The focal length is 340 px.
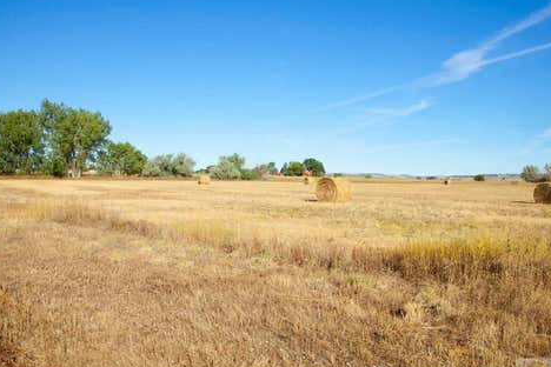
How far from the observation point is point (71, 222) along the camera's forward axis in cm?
1308

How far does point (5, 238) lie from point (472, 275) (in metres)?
11.9

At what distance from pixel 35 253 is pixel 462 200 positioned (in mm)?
27923

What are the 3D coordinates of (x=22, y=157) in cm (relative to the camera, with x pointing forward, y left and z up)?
(8100, 5584, 559)

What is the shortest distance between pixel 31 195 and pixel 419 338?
33.4 m

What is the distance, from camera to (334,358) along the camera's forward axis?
11.0ft

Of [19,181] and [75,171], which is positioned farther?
[75,171]

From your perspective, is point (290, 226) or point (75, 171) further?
point (75, 171)

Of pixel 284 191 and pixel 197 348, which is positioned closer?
pixel 197 348

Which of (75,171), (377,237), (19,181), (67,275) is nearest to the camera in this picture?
(67,275)

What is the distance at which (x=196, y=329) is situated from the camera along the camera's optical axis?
4074 millimetres

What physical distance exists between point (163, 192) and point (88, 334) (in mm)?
33828

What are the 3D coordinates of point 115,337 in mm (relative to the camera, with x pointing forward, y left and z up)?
(3925, 1794, -1753)

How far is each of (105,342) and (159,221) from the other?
966cm

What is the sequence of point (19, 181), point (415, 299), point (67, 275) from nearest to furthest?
point (415, 299)
point (67, 275)
point (19, 181)

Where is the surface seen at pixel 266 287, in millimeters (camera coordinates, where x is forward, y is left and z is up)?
(5545, 132, -1733)

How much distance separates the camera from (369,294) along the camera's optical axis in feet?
16.8

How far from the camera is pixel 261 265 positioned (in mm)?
7103

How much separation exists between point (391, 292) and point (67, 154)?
9367 centimetres

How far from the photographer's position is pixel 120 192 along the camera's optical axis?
1448 inches

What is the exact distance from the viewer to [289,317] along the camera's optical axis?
437 cm

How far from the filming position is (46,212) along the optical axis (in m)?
14.4

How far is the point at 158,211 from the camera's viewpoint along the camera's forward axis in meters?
18.8
